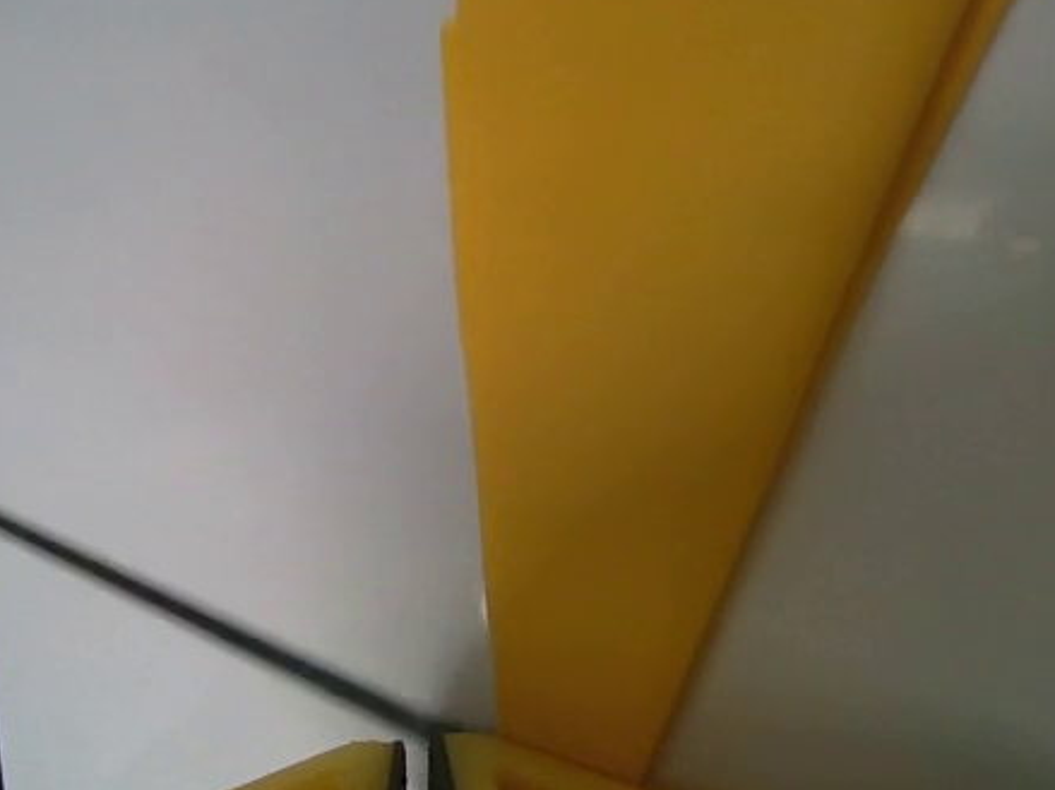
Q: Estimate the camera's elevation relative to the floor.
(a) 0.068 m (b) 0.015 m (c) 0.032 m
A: a
